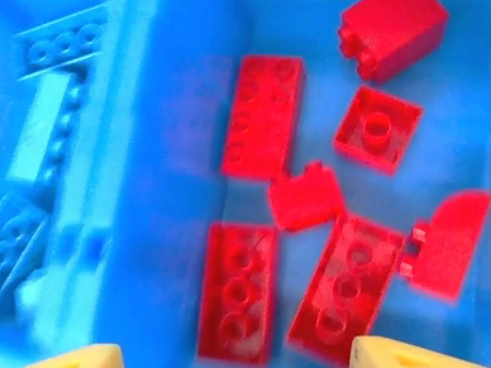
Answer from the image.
- the red square lego at pixel (379,124) observed depth: 0.235 meters
- grip width for the red square lego at pixel (379,124): 0.032 meters
